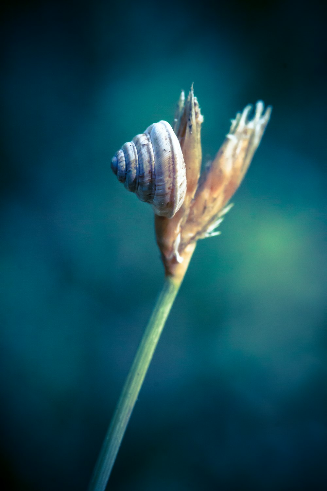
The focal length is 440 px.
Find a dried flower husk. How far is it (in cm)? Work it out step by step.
Position in the image: (209, 183)
Edges: (169, 274), (249, 105)
Size in the image = sqrt((249 - 169)^2 + (274 - 105)^2) = 187 px
Actual size: about 2.3 cm
Depth = focal length * actual size / size in the image = 440 * 2.3 / 187 = 5.4 cm
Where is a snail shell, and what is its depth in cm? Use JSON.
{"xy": [153, 169], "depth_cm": 4.5}
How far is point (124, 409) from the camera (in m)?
0.051
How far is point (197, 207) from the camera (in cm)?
5.4
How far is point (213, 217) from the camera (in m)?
0.055
